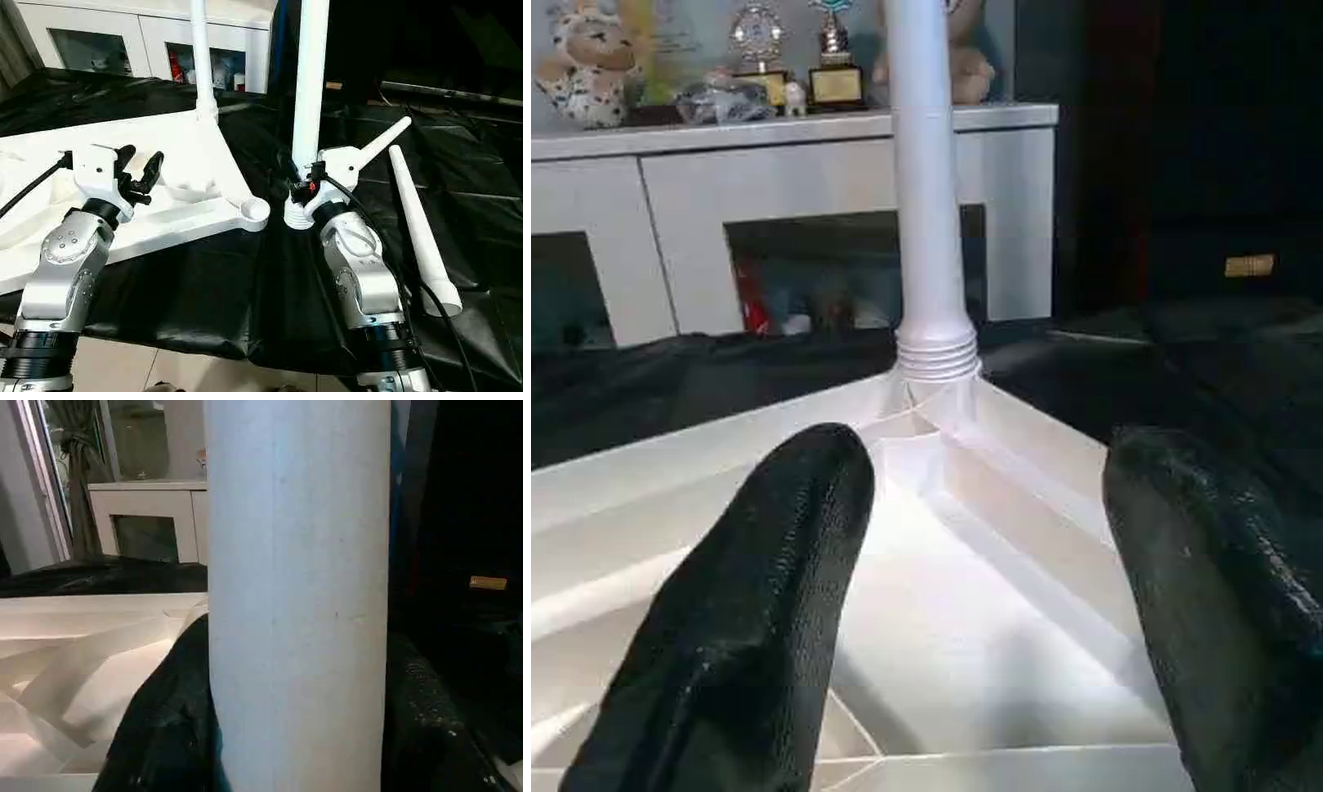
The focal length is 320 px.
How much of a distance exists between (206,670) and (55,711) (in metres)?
0.29

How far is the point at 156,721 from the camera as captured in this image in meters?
0.06

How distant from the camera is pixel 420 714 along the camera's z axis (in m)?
0.07

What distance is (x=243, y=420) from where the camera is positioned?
0.06 metres

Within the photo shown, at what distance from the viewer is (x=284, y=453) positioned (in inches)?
2.29

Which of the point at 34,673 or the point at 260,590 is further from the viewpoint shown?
the point at 34,673

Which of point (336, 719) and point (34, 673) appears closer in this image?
point (336, 719)

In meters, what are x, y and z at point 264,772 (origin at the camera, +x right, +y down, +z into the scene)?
(0.001, 0.035, 0.064)

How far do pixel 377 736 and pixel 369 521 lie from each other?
47 mm

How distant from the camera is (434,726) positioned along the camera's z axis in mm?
63

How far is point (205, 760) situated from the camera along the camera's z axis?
2.71 inches

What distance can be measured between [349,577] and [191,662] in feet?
0.13

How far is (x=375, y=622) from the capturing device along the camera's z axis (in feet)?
0.22

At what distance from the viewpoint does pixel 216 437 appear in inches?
2.53

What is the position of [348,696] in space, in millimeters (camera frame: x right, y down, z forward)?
(18, 20, 65)

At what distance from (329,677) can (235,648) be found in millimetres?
19

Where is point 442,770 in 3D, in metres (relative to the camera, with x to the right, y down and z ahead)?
(0.035, 0.033, 0.060)

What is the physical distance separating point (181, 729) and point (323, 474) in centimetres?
5.5

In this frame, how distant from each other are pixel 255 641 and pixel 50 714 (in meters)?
0.30

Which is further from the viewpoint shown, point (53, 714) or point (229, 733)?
point (53, 714)

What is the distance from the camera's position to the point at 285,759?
0.06 m
